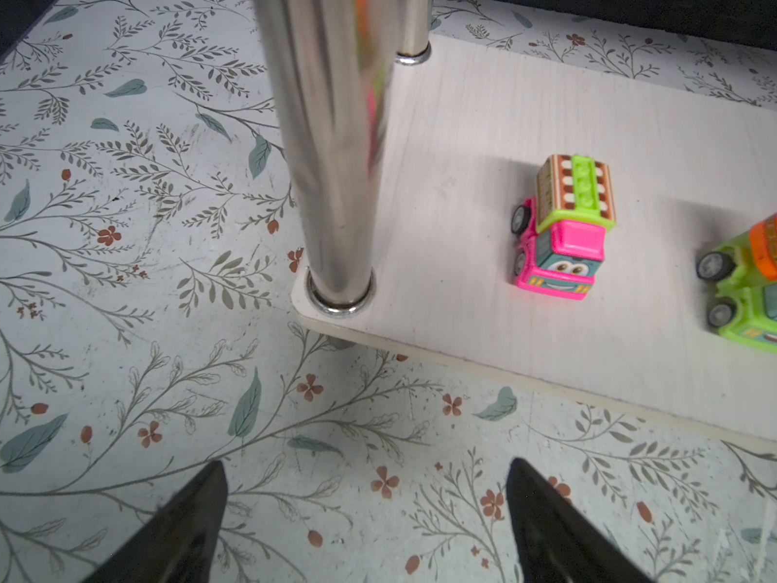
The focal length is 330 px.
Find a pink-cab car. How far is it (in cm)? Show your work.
Position in the image: (561, 221)
Edges: (515, 211), (604, 238)
Size in the image = sqrt((604 - 515)**2 + (238 - 211)**2) = 93 px
Actual size ~ 3.9 cm
Depth = focal length * actual size / size in the image = 330 * 3.9 / 93 = 13.8 cm
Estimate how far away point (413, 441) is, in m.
0.183
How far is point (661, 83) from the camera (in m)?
0.316
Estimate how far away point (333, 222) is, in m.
0.089
